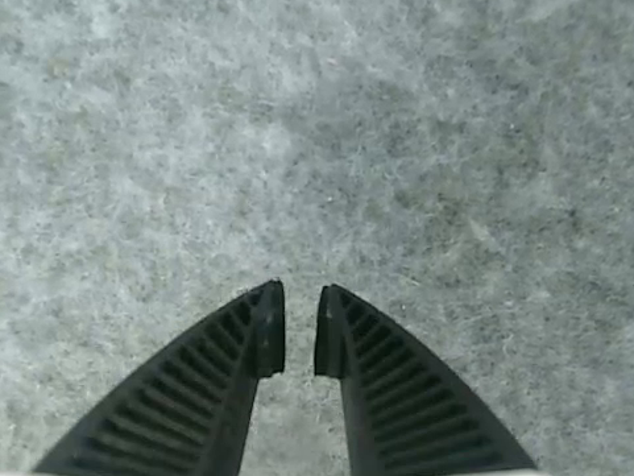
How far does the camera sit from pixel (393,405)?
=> 9.7 cm.
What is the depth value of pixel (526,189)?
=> 14.5 cm.
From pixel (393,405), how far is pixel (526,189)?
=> 7.4 cm.
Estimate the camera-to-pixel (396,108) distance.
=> 14.1 cm.
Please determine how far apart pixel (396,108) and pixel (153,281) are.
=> 7.4 cm.
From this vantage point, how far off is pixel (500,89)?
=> 14.0 cm.
